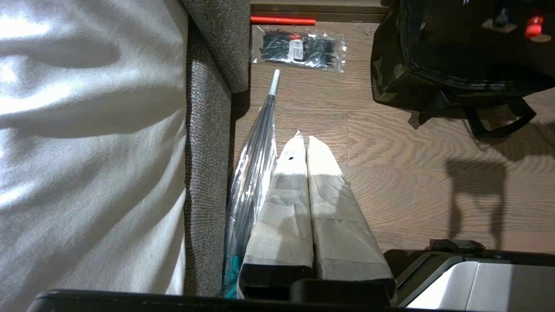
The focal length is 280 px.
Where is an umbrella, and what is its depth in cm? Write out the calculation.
Pixel: (257, 158)
Edges: (222, 285), (275, 93)
Apparent size = √((275 - 222)² + (285 - 93)²) = 199 px
Real size ≈ 43.2 cm
Depth = focal length × real size / apparent size = 280 × 43.2 / 199 = 60.8 cm
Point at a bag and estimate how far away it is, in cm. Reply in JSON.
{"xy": [457, 59], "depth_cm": 50.4}
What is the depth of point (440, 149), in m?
0.649
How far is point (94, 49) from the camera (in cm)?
17.0
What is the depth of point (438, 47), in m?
0.507
